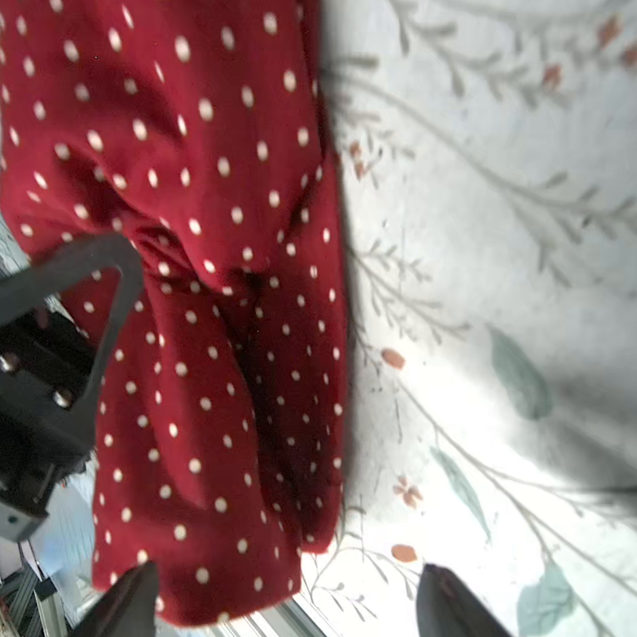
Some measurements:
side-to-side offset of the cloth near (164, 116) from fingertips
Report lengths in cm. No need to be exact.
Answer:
left: 4
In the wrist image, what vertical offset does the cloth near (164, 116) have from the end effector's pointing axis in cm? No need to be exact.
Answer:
up: 9
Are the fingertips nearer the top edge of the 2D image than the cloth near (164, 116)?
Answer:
no
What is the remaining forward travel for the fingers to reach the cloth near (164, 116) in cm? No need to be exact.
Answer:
7
